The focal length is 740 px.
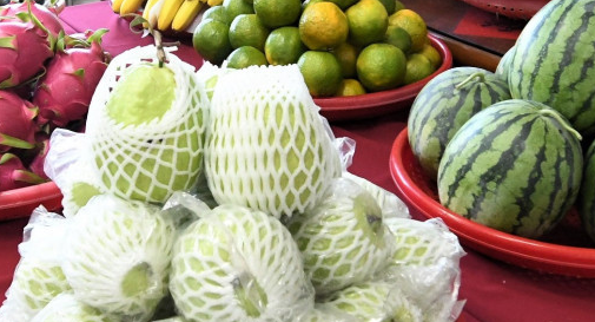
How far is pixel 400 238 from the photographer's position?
669 mm

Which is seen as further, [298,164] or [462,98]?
[462,98]

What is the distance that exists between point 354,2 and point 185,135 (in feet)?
2.35

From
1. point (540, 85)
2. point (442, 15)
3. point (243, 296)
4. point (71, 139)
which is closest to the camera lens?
point (243, 296)

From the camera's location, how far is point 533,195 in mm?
850

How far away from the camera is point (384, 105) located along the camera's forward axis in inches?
49.4

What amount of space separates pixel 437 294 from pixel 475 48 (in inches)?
35.3

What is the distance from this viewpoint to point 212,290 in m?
0.54

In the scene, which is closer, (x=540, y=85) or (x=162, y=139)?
(x=162, y=139)

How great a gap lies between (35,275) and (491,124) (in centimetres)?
53

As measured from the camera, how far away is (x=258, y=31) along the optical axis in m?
1.28

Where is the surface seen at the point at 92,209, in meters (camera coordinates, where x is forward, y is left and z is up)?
(0.59, 0.17, -0.04)

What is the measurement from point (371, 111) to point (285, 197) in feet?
2.22

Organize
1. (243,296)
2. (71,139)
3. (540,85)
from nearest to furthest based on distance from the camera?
(243,296) → (71,139) → (540,85)

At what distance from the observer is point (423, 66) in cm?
131

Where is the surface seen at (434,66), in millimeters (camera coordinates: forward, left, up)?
(1336, -240, 165)

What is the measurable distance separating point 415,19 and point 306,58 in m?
0.23

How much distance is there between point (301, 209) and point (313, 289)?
7cm

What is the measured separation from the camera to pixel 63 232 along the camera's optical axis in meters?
0.63

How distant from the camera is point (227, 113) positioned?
0.62 metres

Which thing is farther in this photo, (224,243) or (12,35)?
(12,35)

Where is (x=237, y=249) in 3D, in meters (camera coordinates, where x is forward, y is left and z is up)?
(0.54, 0.05, -0.07)

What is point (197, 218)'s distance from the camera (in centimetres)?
61
